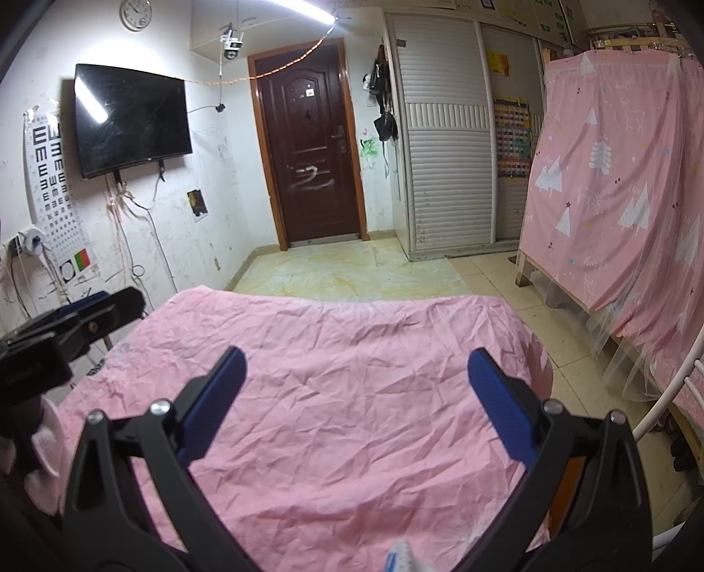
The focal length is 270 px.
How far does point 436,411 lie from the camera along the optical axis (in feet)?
0.674

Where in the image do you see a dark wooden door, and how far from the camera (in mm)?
[312, 145], 2301 mm

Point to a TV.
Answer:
(132, 119)

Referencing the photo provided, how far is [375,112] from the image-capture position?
6.932ft

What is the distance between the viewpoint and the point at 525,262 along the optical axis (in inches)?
60.41

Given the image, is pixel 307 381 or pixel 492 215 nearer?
pixel 307 381

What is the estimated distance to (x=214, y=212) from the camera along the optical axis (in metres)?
1.905

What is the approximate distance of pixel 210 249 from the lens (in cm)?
180.3

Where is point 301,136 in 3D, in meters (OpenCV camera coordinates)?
(-0.518, -1.318, 2.254)

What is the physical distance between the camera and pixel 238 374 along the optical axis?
9.7cm

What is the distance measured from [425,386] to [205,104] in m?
2.405

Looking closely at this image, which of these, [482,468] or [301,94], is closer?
[482,468]

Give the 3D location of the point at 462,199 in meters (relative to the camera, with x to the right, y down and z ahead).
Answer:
(0.816, -0.605, 1.927)

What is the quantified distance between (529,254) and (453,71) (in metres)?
1.407

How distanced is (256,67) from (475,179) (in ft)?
7.233

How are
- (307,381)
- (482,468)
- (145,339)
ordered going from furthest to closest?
1. (145,339)
2. (307,381)
3. (482,468)

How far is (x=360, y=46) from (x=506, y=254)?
7.444 feet

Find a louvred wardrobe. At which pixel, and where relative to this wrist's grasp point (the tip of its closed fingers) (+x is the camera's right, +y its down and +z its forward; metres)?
(445,166), offset (0.650, -0.849, 1.679)

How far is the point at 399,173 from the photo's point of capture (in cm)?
194.7

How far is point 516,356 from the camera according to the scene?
237 millimetres
